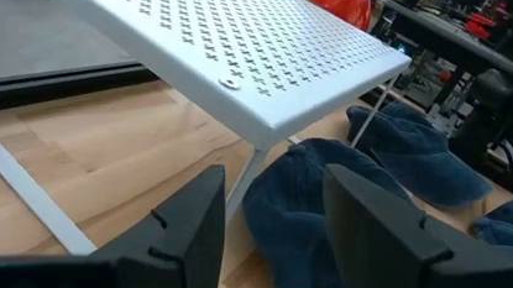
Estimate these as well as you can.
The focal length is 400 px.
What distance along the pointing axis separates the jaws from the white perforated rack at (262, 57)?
~0.120 m
